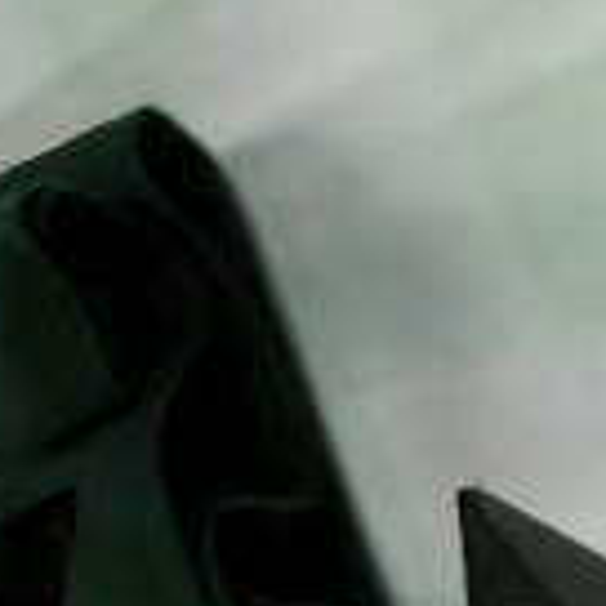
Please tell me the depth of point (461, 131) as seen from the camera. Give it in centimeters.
18.1 centimeters
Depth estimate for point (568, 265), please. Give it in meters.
0.175 meters
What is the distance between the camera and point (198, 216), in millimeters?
200 millimeters
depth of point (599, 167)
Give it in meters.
0.171 meters
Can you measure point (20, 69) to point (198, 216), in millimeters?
59 millimeters
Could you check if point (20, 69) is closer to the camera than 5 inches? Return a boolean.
false
